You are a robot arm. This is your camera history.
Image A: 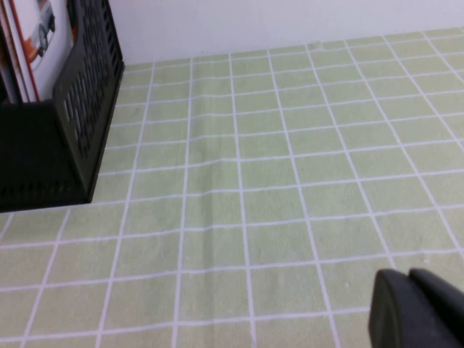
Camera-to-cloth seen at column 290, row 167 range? 38.0 cm.
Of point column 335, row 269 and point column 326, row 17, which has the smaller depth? Point column 335, row 269.
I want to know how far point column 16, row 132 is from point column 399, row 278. 28.9 cm.
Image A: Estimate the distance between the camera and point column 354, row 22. 53.7 cm.
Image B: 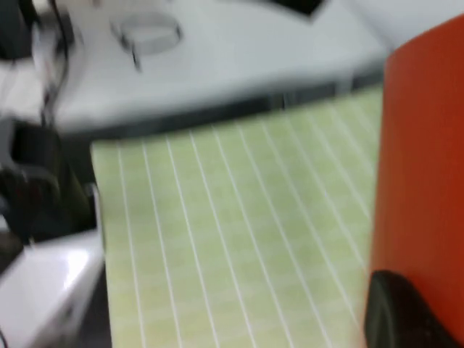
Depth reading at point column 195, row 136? 70.3 cm.
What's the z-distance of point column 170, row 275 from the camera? 55.3 cm.
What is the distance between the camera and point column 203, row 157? 67.3 cm.
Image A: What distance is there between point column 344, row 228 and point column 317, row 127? 12.8 cm.
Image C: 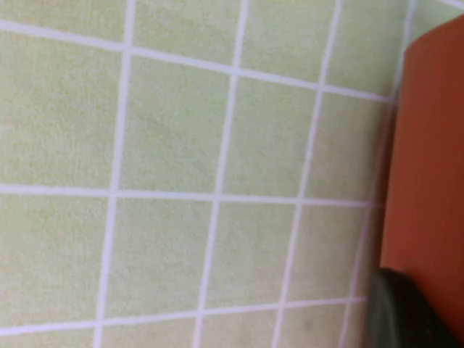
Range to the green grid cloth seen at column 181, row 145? 16.6 cm.
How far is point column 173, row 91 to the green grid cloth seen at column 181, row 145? 2.0 cm.
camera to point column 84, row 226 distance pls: 15.8 cm.
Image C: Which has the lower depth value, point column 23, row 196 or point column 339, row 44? Point column 23, row 196.
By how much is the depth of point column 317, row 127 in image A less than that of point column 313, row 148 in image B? 24.8 cm.
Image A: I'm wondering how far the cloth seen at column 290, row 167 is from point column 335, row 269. 11.1 cm.
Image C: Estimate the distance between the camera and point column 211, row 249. 18.2 cm.
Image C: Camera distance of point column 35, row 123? 14.5 cm.
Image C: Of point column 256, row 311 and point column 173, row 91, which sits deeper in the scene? Point column 256, row 311.
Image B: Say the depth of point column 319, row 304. 50.9 cm.
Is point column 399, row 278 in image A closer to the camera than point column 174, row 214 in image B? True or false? True.
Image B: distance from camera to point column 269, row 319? 50.3 cm.
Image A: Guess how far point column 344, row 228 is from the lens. 32.4 cm.
